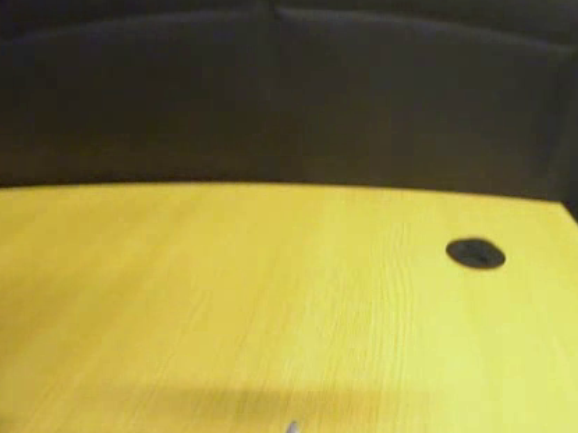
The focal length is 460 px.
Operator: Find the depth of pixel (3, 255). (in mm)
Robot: The depth is 427 millimetres.
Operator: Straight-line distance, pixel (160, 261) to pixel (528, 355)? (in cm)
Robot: Somewhere around 32.2 centimetres.
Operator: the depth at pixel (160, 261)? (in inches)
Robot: 15.6 inches or so.
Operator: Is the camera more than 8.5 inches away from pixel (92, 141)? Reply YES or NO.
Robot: YES
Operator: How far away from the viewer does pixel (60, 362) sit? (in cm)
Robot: Roughly 27.7 centimetres.
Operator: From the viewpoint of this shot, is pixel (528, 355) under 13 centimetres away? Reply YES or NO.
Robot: NO
